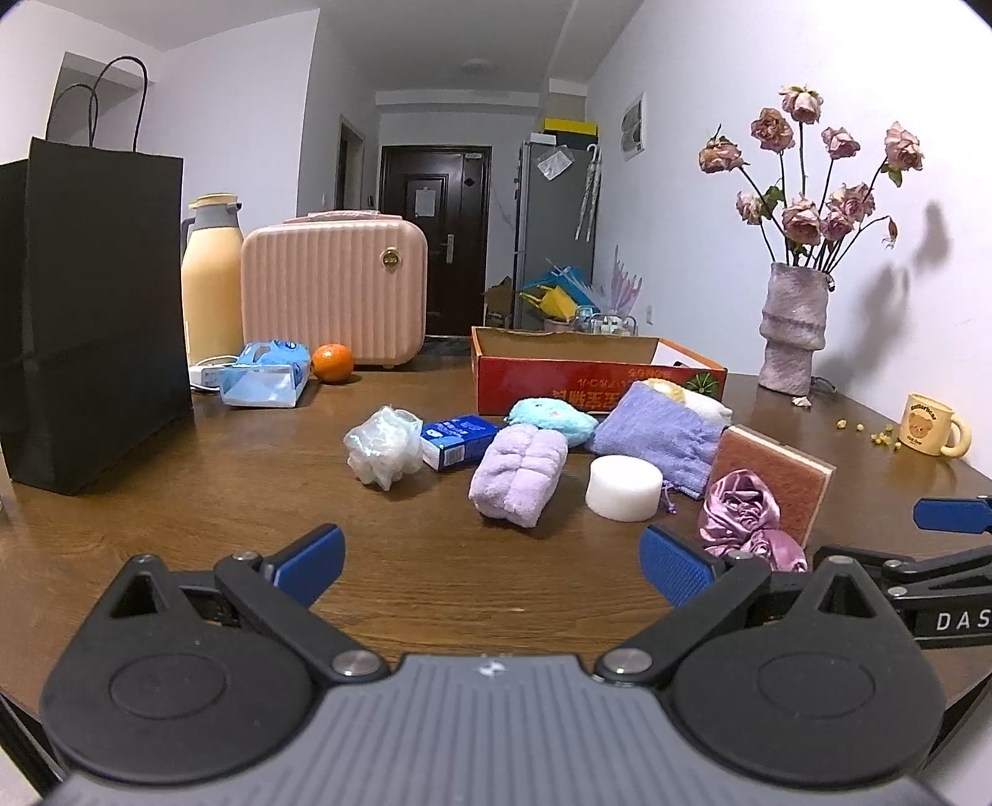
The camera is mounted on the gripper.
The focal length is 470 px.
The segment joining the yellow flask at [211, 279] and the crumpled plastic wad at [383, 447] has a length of 569 millimeters.
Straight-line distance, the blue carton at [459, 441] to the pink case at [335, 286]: 409 millimeters.
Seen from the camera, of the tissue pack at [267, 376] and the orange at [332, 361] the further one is the orange.
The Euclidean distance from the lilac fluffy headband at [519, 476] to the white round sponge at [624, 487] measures 83 millimeters.
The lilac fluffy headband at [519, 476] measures 58 millimeters across.
